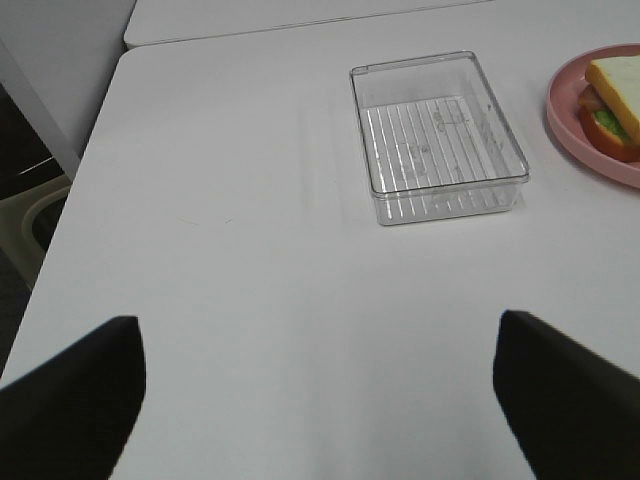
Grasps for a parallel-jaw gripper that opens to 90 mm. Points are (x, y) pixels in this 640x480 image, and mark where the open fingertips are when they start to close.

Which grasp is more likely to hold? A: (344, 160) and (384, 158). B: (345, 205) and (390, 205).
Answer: A

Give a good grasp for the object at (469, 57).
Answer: [[350, 153], [377, 150]]

